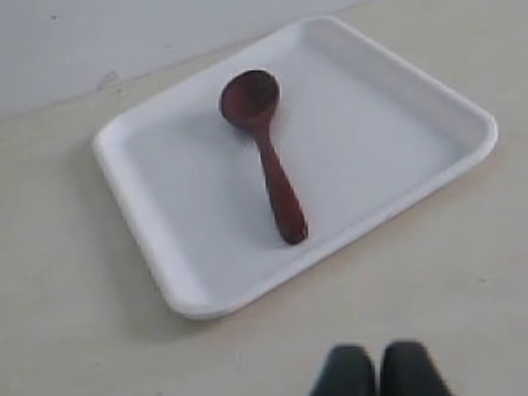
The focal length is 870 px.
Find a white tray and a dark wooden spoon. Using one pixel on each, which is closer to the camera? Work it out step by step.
White tray: at (372, 132), depth ≈ 52.1 cm
Dark wooden spoon: at (250, 97), depth ≈ 57.7 cm
Comparison: 52.1 < 57.7
Answer: white tray
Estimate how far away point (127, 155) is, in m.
0.590
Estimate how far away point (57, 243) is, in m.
0.531
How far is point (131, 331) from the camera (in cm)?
44.1
